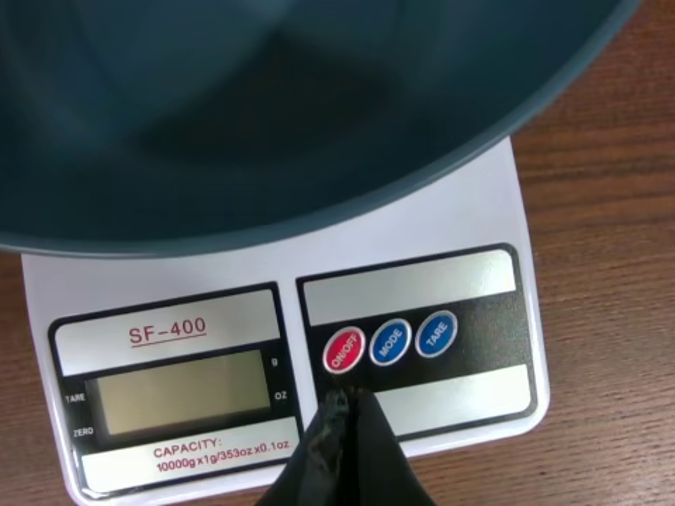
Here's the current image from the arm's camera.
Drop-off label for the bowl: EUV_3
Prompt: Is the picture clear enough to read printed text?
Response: Yes, it is a little soft, but the larger printed text is still readable.

Prompt: What's the distance from my viewpoint to the teal bowl @ (220, 114)?
Response: 123 mm

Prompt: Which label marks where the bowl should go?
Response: The bowl should go to EUV_3.

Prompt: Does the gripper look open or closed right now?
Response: It looks closed.

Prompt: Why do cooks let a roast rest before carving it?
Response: Resting helps the meat hold on to its juices when it is cut.

Prompt: what is distance of the white scale @ (499, 211) to the camera
Response: 140 mm

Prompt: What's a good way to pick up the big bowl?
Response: Grip it by the rim and lift it straight up, keeping it level.

Prompt: I need to know if the grey display @ (183, 391) is closer than 110 mm to the camera. (Y/N)
Response: N

Prompt: Find the distance between the grey display @ (183, 391) and the white scale @ (499, 211).
Response: 111 mm

